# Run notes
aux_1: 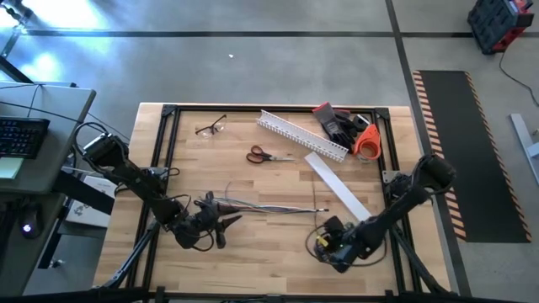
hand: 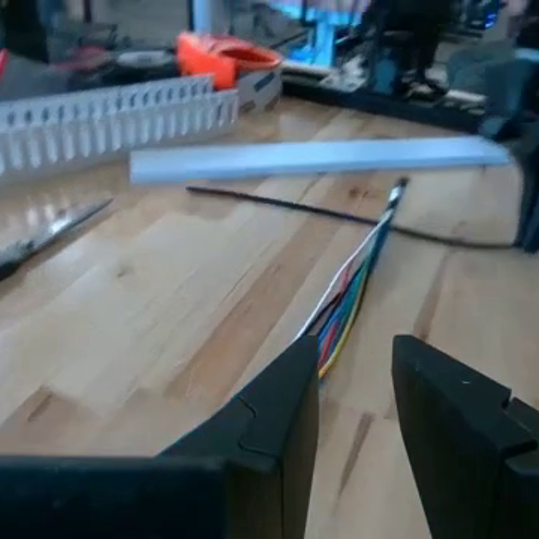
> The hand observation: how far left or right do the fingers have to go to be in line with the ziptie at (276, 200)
3.9 centimetres left
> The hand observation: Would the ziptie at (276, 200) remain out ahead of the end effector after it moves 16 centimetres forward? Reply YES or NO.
YES
